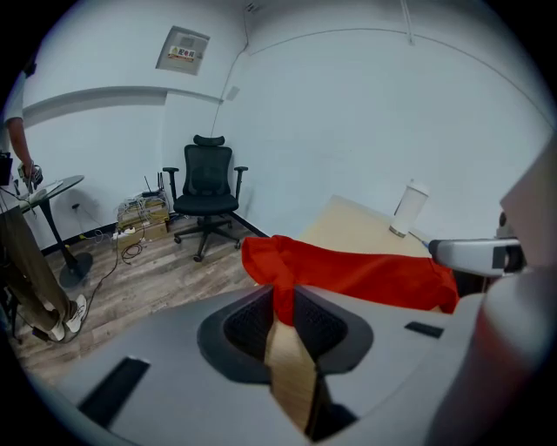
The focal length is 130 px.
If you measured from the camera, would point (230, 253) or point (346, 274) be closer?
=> Point (346, 274)
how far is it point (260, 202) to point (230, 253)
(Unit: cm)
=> Roughly 58.3 cm
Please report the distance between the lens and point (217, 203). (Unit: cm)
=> Roughly 98.4 cm
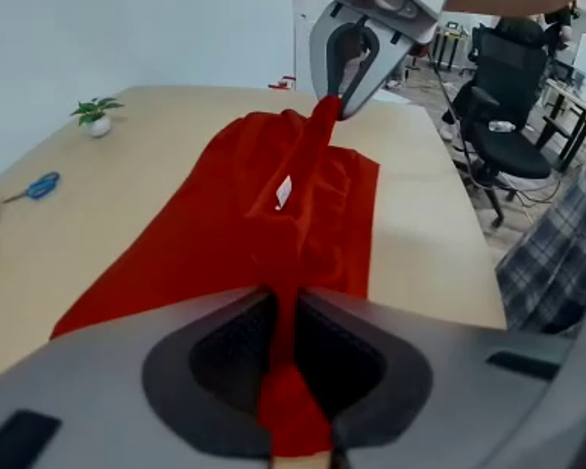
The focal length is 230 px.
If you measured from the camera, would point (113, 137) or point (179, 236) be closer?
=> Point (179, 236)
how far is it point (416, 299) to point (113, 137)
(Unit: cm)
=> Roughly 62.2 cm
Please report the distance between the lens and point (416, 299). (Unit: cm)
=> Roughly 22.6 cm
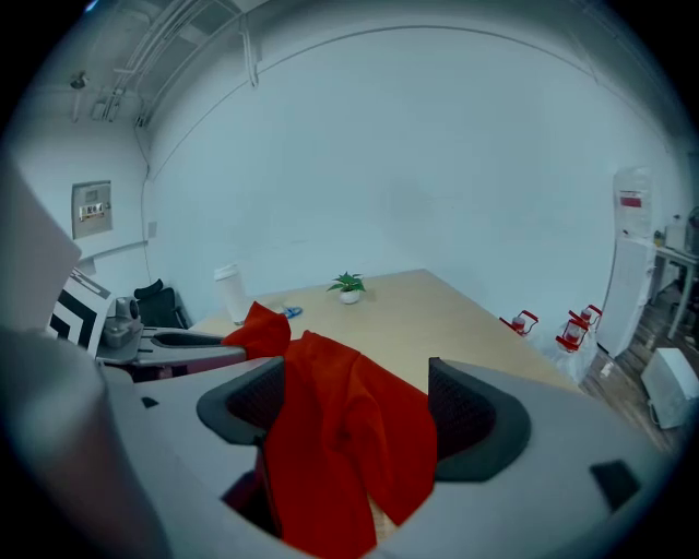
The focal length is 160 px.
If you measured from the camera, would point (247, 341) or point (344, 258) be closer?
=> Point (247, 341)
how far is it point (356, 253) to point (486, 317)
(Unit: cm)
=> Roughly 57.3 cm
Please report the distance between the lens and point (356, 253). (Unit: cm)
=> Roughly 76.2 cm
